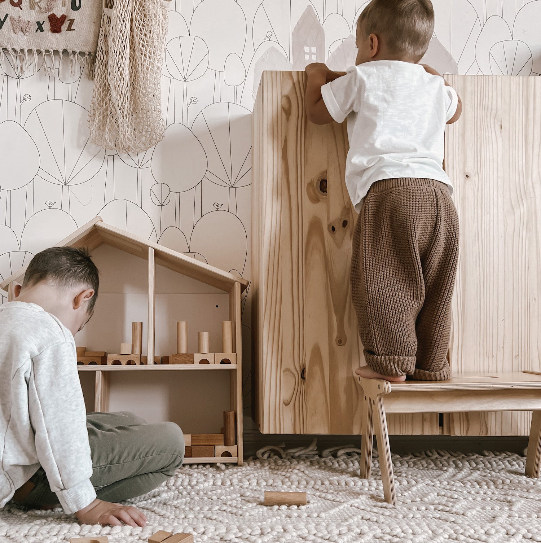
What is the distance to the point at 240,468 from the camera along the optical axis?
4.02 feet

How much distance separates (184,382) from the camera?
1465 mm

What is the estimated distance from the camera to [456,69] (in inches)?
64.5

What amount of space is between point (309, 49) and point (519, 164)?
77 centimetres

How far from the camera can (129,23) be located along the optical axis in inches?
56.7

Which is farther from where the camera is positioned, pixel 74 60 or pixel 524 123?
pixel 74 60

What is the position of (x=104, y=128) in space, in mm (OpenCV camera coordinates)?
(-509, -437, 1517)

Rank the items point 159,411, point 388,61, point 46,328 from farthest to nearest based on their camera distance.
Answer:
1. point 159,411
2. point 388,61
3. point 46,328

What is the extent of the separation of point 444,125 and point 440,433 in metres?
0.75

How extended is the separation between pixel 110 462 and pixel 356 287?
0.61 meters

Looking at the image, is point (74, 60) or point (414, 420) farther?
point (74, 60)

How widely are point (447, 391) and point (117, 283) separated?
38.2 inches

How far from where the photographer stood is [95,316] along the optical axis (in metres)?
1.47

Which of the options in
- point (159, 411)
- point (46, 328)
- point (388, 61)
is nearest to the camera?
point (46, 328)

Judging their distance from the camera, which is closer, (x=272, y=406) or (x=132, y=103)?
(x=272, y=406)

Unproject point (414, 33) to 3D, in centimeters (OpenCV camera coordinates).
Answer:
(33, -54, 113)

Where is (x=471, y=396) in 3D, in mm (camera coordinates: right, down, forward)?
(423, 263, 1040)

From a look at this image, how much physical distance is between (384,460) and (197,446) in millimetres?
494

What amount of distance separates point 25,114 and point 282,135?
2.81 feet

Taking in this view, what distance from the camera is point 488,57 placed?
5.42 ft

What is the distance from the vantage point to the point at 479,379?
104cm

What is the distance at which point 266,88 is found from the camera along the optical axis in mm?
1272

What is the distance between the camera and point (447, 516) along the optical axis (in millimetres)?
868
